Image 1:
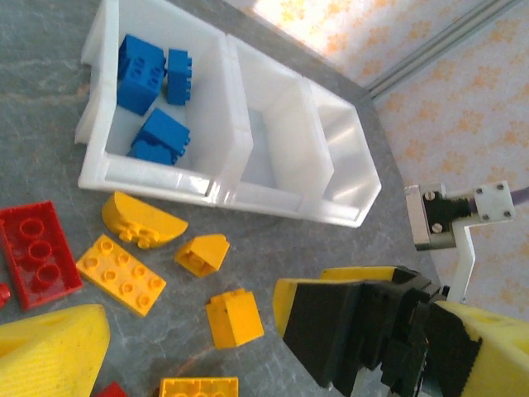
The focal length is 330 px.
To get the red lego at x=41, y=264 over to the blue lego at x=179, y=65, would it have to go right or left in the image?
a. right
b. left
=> a.
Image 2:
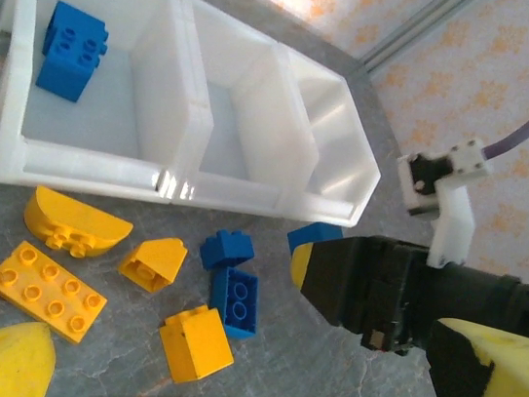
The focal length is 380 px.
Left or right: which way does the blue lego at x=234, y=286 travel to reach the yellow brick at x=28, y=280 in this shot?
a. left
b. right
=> a.
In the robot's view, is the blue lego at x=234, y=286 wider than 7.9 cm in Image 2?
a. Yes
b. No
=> b.
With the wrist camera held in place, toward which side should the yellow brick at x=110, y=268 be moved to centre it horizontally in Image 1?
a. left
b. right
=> b.
